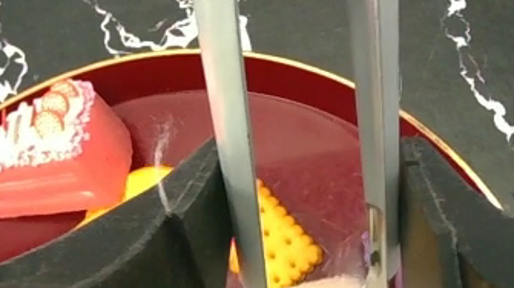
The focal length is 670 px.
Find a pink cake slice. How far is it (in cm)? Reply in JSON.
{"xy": [45, 166], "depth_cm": 25.6}
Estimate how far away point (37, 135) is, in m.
0.258
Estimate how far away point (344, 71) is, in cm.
31.5
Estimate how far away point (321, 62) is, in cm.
31.8
